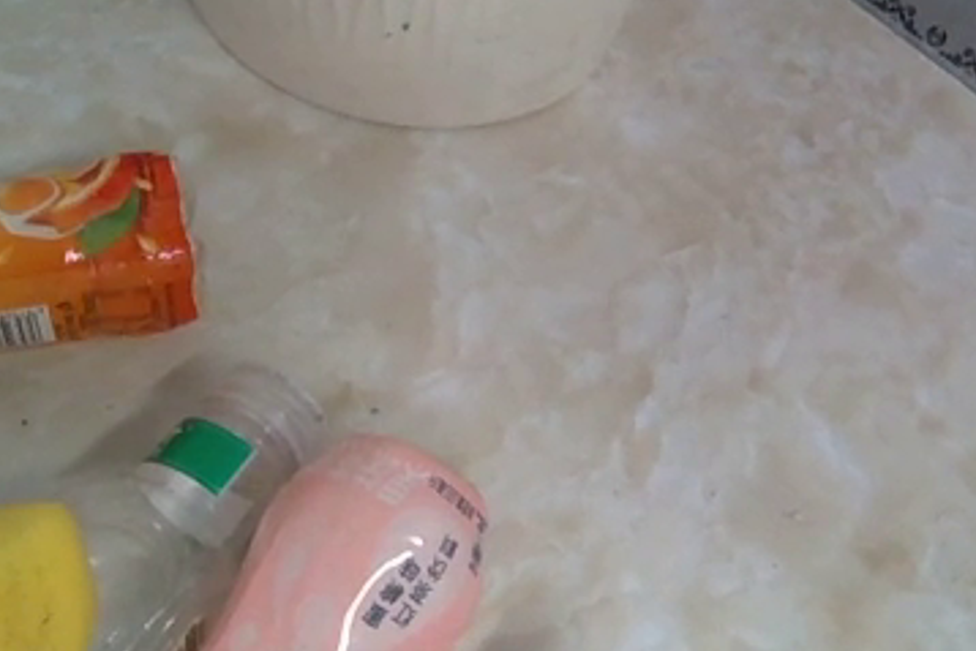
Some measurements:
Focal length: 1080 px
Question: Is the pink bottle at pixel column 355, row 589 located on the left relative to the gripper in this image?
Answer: Yes

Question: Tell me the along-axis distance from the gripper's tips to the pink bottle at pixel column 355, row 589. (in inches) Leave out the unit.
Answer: 5.8

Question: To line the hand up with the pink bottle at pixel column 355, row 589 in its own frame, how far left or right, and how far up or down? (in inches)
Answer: left 2.9 / down 6.4

